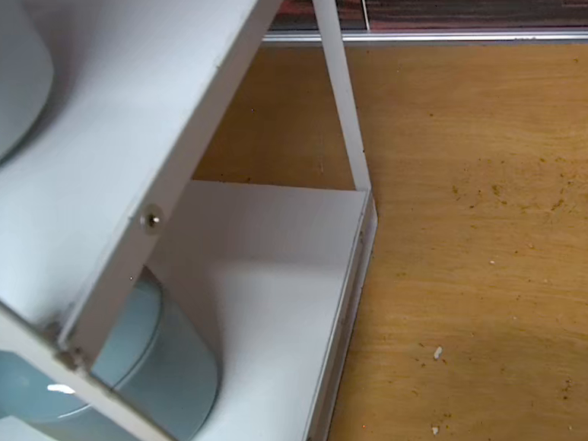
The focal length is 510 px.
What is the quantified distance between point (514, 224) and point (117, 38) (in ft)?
0.90

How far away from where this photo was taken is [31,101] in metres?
0.16

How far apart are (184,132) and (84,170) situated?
1.07 inches

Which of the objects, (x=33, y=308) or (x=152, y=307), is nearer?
(x=33, y=308)

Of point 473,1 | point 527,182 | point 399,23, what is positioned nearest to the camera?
point 527,182

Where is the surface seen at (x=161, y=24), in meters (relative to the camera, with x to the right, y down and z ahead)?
(-0.043, -0.062, 0.188)

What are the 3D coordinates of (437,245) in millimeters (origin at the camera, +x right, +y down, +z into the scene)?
(105, 17, 352)

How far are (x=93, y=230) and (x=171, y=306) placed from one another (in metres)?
0.12

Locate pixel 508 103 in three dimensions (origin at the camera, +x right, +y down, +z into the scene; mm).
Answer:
(186, -94, 418)

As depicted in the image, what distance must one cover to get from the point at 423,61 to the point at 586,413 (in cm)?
32.7

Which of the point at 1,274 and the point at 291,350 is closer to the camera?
the point at 1,274

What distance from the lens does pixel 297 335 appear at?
0.978ft

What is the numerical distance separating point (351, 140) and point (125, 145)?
0.641ft

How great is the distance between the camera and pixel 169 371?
24.3 cm

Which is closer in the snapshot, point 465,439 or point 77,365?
point 77,365

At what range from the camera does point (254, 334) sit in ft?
1.00

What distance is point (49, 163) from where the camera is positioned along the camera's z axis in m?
0.15

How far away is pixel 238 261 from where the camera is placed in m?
0.34

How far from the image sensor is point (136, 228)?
0.442 ft

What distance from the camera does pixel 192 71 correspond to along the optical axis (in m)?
0.17

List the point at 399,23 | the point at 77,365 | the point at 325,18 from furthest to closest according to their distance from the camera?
the point at 399,23
the point at 325,18
the point at 77,365

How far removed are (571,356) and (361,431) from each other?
13.3 centimetres

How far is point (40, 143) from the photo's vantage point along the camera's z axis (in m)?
0.16
